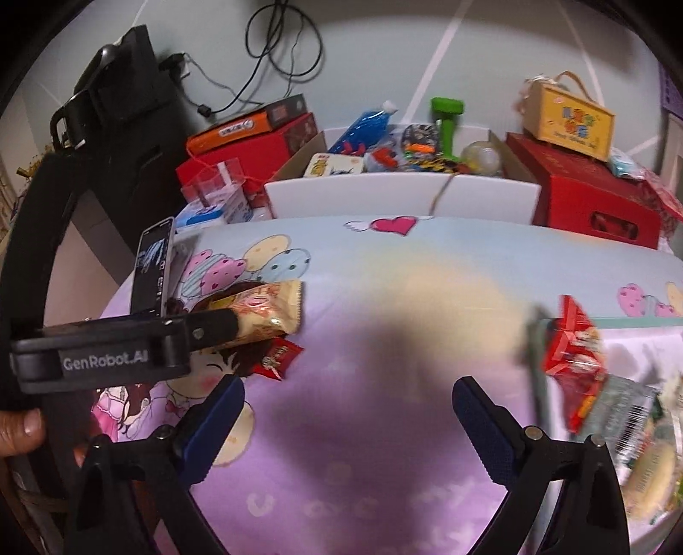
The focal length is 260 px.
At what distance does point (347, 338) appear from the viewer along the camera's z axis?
21.4 centimetres

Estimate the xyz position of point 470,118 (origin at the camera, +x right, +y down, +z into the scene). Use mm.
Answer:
(282, -417, 440)

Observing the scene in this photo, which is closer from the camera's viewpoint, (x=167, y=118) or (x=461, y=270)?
(x=461, y=270)

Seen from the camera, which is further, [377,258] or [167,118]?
[167,118]

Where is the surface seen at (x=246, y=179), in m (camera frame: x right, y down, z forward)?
(-0.208, -0.255, 0.480)

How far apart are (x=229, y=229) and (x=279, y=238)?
11.1 cm

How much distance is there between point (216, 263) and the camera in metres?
0.315

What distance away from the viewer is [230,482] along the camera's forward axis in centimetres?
14.8

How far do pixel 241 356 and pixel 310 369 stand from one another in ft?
0.221

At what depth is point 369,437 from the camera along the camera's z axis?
6.34 inches

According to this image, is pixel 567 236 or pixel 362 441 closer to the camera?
pixel 362 441

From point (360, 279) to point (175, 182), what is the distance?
0.579 meters

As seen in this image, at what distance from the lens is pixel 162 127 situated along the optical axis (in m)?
0.428

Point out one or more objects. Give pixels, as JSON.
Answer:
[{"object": "red packet", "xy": [572, 346]}]

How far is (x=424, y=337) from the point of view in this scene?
202mm

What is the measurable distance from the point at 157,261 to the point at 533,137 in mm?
755

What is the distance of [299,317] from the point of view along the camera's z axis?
23.6cm

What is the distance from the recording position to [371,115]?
1.453 feet
